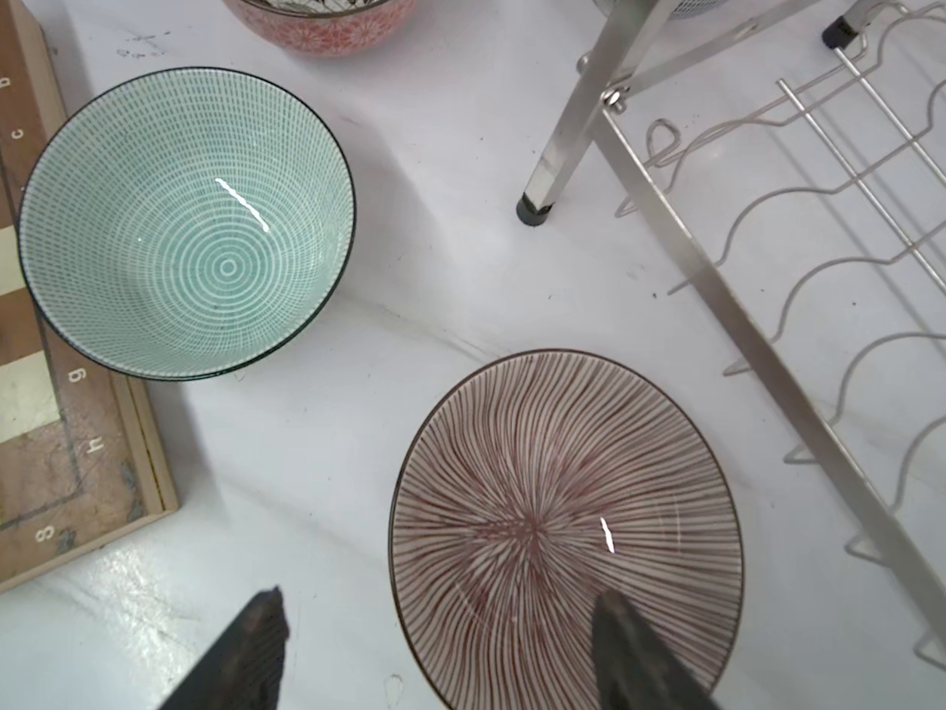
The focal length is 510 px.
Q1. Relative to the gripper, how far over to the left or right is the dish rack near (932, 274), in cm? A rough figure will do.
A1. 27 cm to the right to line up with the dish rack near (932, 274).

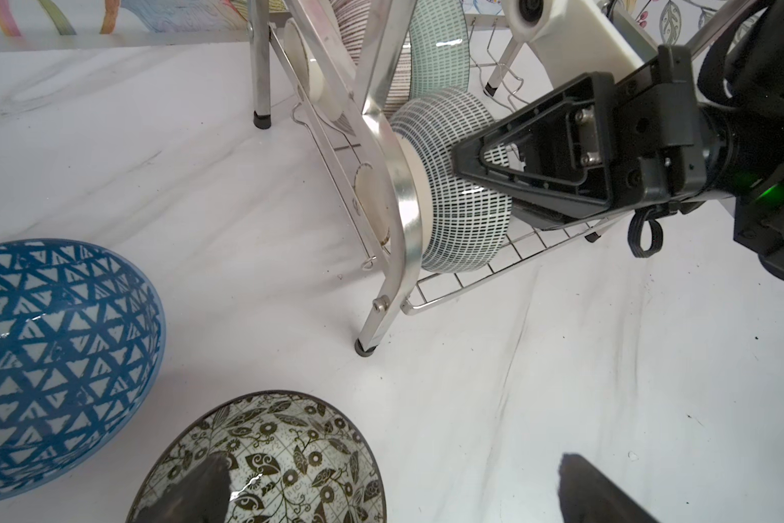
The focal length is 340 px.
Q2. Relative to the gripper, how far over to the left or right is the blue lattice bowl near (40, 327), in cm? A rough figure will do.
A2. 21 cm to the left to line up with the blue lattice bowl near (40, 327).

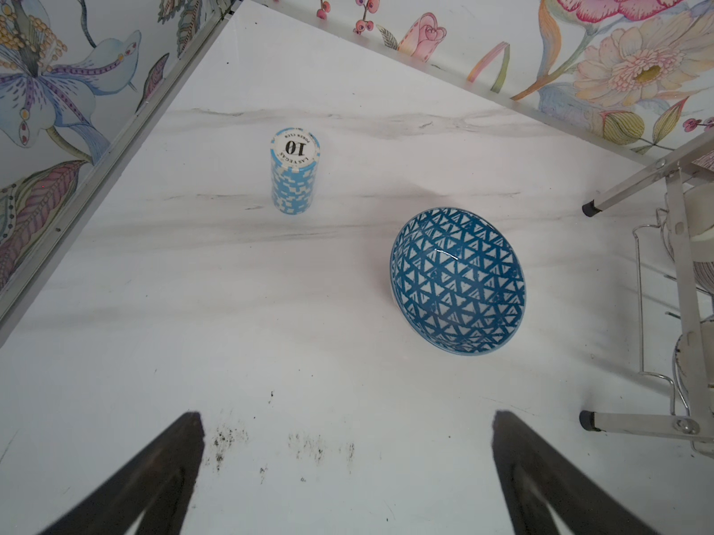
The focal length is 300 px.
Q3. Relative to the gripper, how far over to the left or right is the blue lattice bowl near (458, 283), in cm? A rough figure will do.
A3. 11 cm to the right to line up with the blue lattice bowl near (458, 283).

